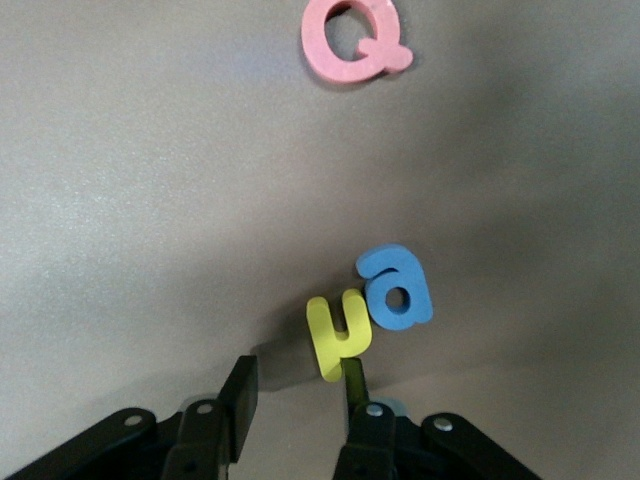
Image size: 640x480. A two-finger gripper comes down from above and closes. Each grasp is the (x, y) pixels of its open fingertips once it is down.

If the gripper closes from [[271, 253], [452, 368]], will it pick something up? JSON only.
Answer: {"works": false, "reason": "slips"}

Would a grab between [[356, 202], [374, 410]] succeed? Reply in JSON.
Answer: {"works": false, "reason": "slips"}

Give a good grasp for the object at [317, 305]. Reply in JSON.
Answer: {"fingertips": [[274, 369], [462, 253]]}

